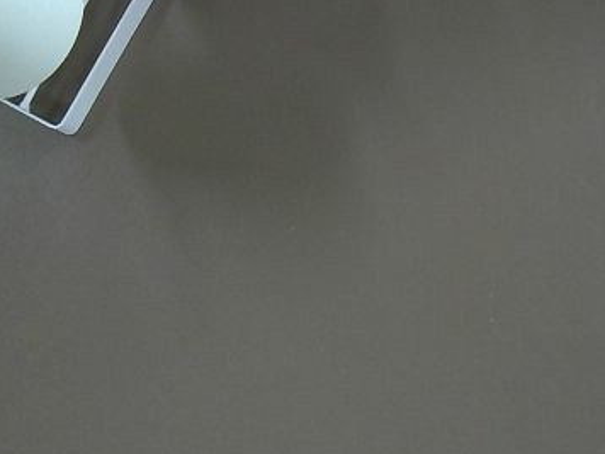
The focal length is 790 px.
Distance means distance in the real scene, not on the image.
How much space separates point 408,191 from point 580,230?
82 millimetres

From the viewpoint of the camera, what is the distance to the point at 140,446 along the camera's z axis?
39.0 centimetres

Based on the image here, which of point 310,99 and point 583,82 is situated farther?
point 310,99

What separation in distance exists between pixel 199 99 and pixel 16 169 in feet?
0.337

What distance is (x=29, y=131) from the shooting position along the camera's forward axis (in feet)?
1.400

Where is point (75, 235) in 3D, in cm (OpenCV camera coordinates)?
(-11.3, 0.4, 41.3)

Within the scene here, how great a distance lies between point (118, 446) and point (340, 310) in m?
0.124

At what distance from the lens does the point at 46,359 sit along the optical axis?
40.7 centimetres

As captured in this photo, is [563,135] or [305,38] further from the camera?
[305,38]

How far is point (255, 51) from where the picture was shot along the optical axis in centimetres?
40.2

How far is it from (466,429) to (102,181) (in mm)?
216

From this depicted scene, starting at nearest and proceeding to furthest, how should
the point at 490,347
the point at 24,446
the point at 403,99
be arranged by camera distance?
the point at 490,347
the point at 403,99
the point at 24,446

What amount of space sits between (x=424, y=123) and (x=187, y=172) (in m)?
0.120

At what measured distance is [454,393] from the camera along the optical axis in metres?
0.356

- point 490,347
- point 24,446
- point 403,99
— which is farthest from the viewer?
point 24,446

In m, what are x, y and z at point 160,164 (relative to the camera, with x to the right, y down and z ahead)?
(-0.071, -0.032, 0.407)

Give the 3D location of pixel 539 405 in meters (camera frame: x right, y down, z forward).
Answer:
(0.105, 0.079, 0.346)

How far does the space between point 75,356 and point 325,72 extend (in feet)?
0.605

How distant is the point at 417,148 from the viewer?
37.4cm

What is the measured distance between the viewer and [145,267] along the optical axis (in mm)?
401

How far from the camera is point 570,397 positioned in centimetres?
34.3

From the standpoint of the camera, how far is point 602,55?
0.358m

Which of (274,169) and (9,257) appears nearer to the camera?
(274,169)
